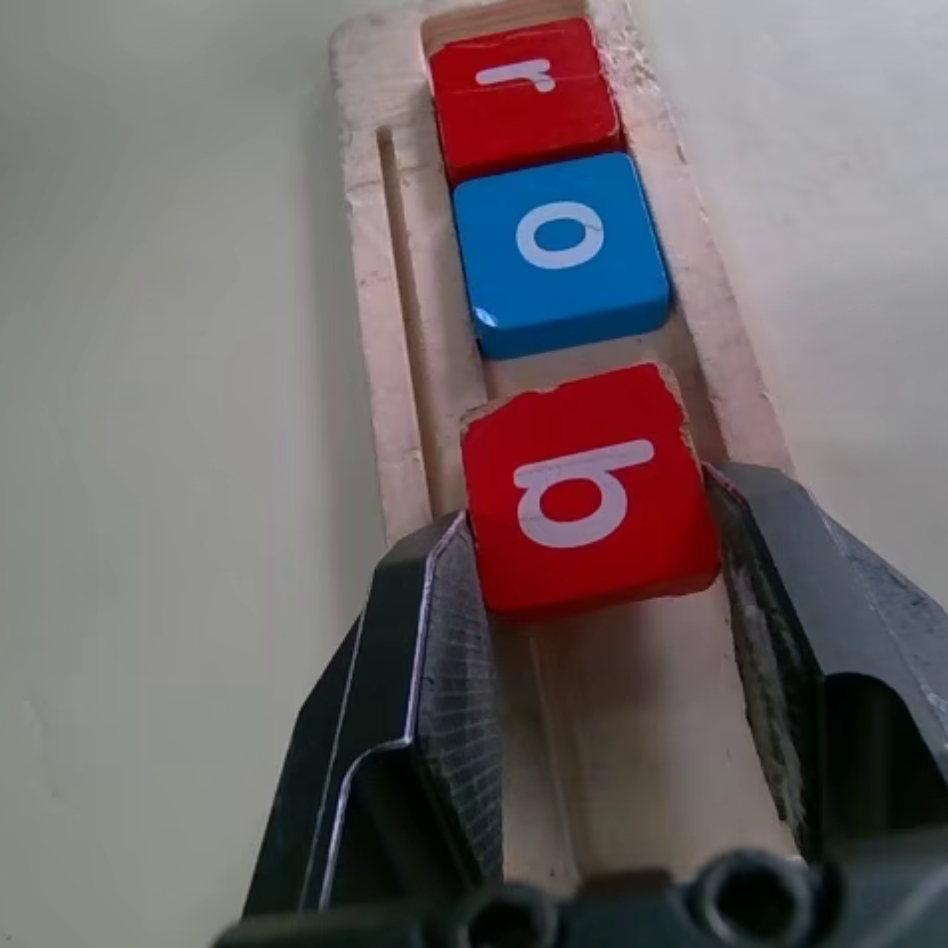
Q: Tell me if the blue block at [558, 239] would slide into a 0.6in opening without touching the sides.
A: Nope
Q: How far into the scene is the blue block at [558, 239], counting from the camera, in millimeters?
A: 124mm, roughly.
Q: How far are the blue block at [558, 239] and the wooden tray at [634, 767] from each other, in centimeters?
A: Around 7.9cm, point to point.
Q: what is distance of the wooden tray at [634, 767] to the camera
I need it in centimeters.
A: Approximately 10.5cm.
